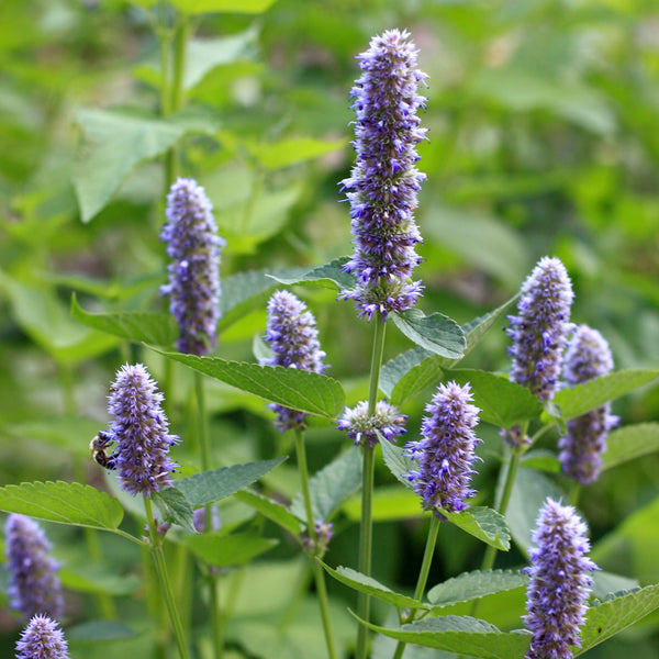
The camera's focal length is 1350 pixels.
> how long is the purple floret at column 386, row 177 actually, not in the image
0.091 m
> how long is the lance-shaped leaf at column 272, row 383 actually, not in the image
0.064 m
> Give me the width of the flowering stalk at column 31, row 569, please.
0.020 m
> For a 0.046 m opening, is the purple floret at column 386, row 177 narrow enough? (yes/no)
yes
